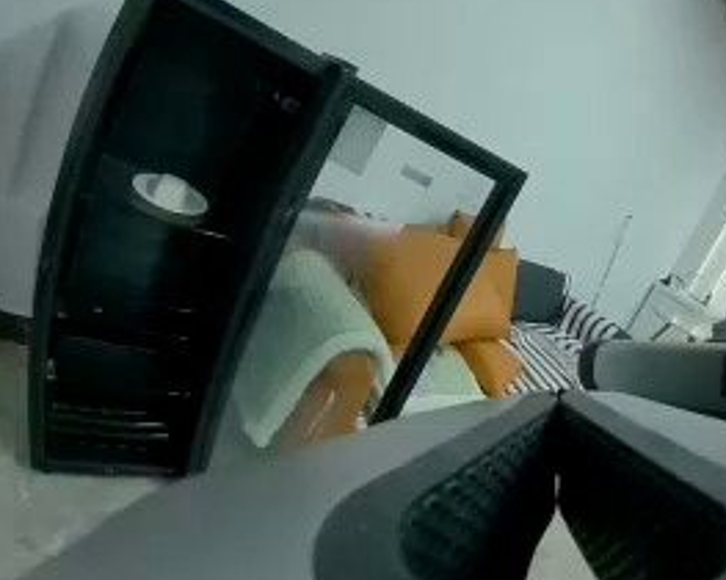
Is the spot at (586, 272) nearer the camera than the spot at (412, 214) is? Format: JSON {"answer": false}
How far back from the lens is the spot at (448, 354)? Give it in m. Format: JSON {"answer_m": 1.22}
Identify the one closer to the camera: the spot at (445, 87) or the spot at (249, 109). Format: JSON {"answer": "spot at (249, 109)"}
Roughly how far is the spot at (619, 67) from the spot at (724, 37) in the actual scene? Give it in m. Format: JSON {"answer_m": 1.20}
